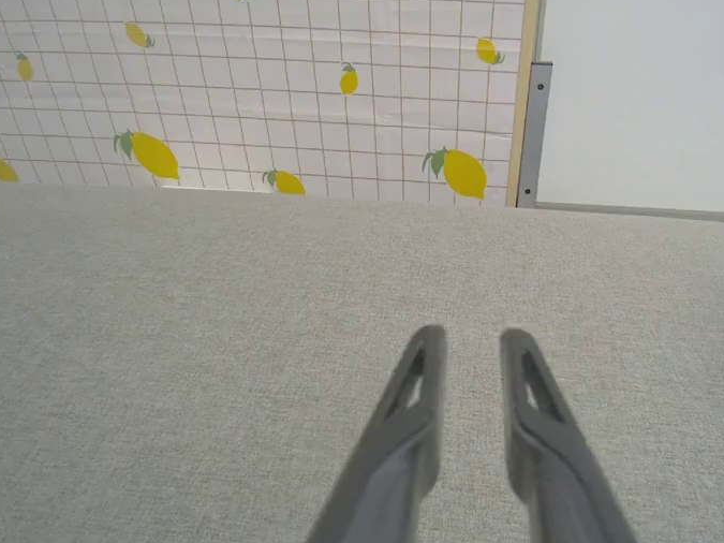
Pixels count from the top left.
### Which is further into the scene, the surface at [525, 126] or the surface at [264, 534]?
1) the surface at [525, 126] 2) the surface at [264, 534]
1

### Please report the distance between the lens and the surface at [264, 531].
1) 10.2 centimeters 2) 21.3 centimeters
2

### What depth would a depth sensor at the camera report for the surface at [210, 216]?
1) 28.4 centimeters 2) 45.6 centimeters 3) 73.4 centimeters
2

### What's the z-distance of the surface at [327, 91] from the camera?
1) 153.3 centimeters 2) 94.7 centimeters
2

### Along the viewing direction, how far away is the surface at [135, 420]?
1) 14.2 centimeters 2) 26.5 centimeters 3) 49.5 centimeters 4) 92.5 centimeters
2

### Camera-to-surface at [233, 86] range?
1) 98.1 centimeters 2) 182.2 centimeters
1

